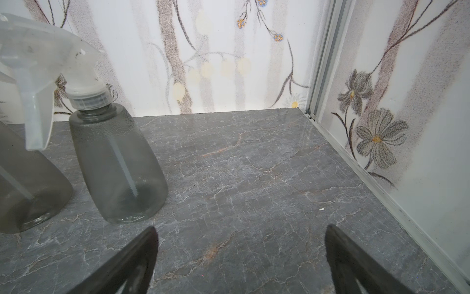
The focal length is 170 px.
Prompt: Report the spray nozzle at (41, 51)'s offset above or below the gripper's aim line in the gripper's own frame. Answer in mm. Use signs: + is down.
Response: -89

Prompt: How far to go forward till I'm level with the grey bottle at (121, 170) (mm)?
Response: 86

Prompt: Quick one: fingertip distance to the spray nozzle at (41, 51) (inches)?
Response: 6.6

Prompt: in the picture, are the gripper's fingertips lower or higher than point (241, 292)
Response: higher

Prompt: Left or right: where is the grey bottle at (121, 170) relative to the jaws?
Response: left

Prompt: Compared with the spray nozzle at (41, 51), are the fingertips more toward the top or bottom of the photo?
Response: bottom

